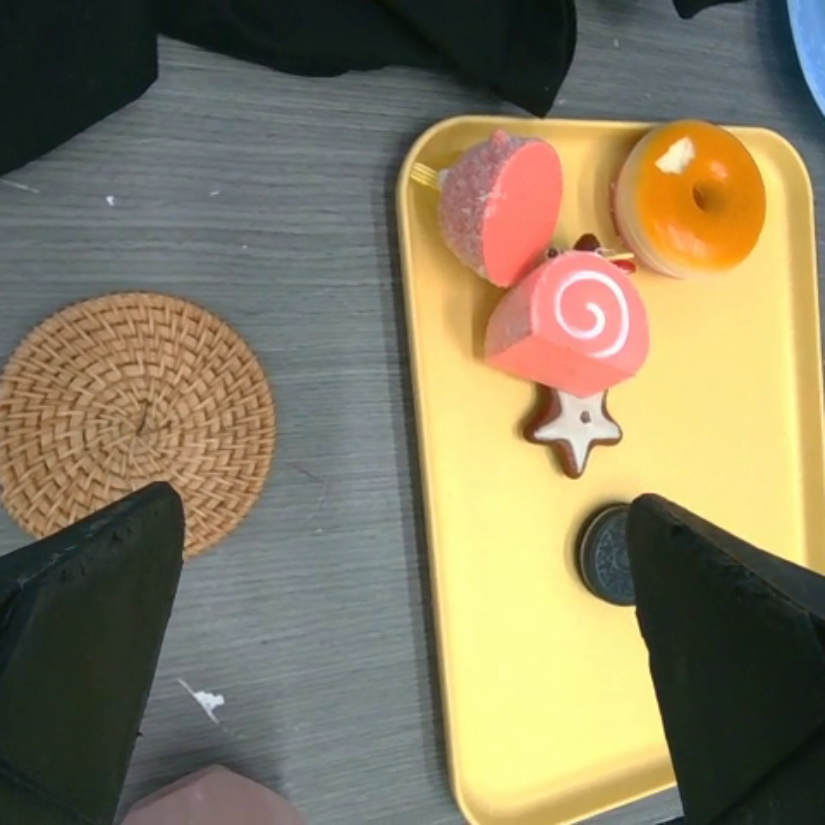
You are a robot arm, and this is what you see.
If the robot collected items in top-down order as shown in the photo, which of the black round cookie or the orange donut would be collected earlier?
the orange donut
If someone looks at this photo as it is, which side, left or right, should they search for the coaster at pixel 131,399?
left
